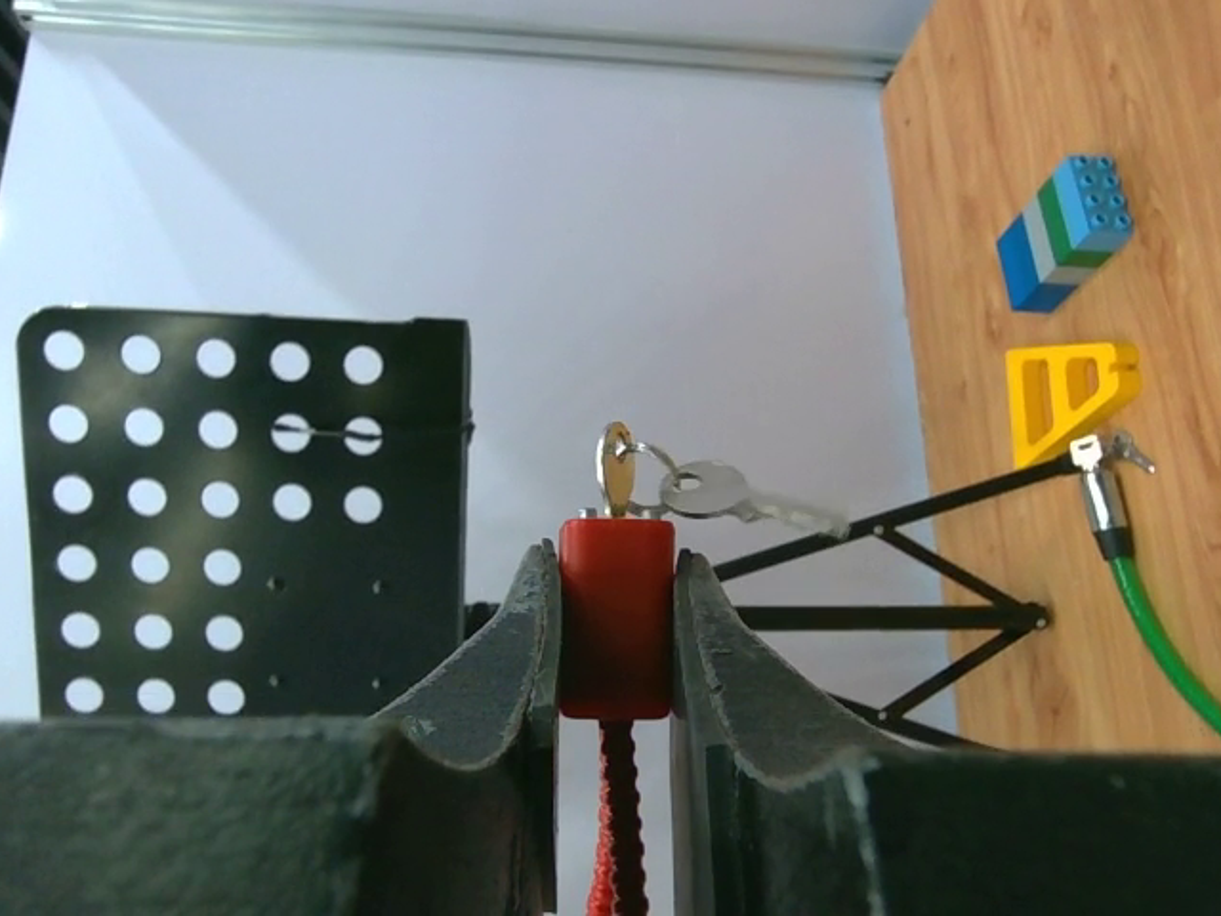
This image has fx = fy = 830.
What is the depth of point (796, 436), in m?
0.839
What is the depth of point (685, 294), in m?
0.870
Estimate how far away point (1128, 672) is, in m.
0.529
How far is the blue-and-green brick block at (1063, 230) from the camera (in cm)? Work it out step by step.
Physical size ≈ 10.2 cm
Endpoints: (1006, 285), (1118, 179)
Size in the image = √((1118 − 1006)² + (285 − 179)²) = 154 px
Distance = focal length × physical size / size in the image = 830 × 10.2 / 154 = 55.0 cm
